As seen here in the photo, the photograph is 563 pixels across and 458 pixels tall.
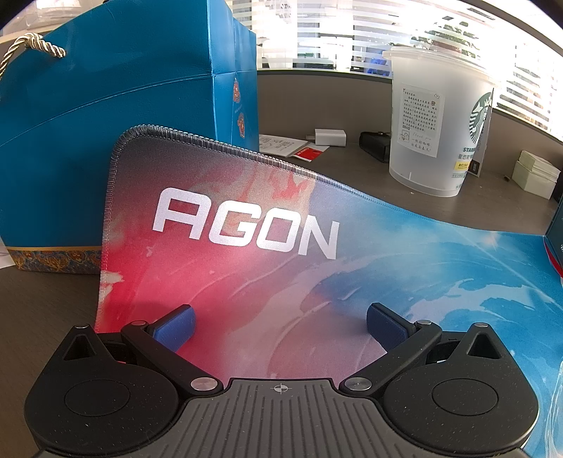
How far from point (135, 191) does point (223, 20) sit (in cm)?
11.6

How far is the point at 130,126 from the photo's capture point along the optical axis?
0.371 ft

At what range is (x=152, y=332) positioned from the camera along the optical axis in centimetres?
9.5

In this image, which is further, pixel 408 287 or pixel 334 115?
pixel 334 115

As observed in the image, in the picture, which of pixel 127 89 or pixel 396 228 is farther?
pixel 396 228

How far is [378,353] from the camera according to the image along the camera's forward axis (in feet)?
0.444

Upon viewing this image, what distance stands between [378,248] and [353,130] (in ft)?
1.035

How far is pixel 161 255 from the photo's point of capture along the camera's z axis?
145 mm

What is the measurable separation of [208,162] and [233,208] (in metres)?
0.032

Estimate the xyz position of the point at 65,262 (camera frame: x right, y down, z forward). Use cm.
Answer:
(-19.2, 1.8, 17.4)

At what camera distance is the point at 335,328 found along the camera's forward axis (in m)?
0.151

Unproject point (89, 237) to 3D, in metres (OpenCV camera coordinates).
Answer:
(-0.145, -0.004, 0.159)

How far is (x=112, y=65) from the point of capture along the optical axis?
90 millimetres

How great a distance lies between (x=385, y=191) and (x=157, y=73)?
10.88 inches

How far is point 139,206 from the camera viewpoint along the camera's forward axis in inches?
5.00

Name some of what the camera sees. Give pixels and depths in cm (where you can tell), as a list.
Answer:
- tall blue gift bag (88, 148): 11.7 cm
- small white box (534, 178)
- white charger (331, 136): 41.7 cm
- desk (46, 310)
- frosted plastic cup (436, 123): 23.8 cm

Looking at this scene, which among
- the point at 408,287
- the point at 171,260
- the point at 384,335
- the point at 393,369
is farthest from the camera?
the point at 408,287

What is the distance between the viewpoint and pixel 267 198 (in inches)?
6.25
